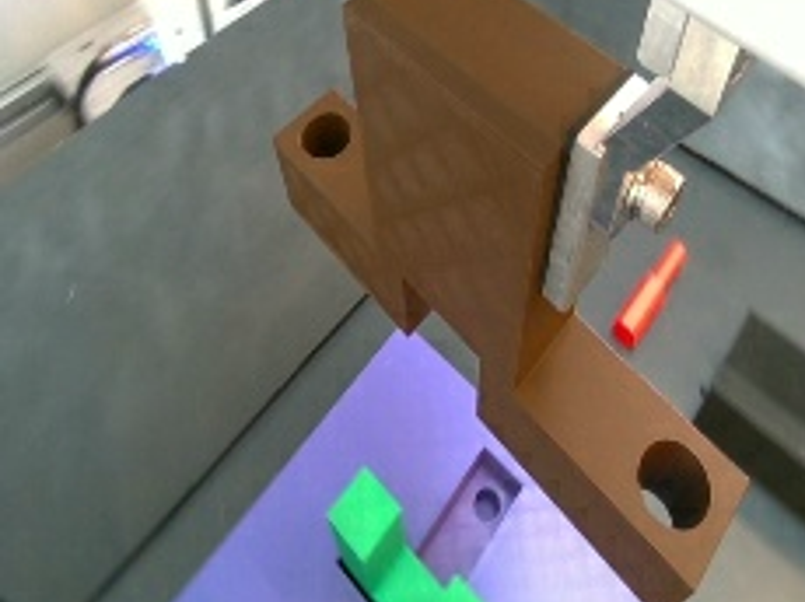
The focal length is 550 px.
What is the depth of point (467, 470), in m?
0.375
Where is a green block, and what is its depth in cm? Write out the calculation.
Position in the image: (365, 523)
Edges: (340, 502), (394, 557)
Apparent span = sqrt((394 - 340)^2 + (557 - 502)^2) = 77 px
Real span: about 4.2 cm
Depth = focal length * real span / apparent span = 550 * 4.2 / 77 = 30.0 cm
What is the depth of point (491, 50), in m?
0.130
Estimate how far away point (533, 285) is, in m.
0.140
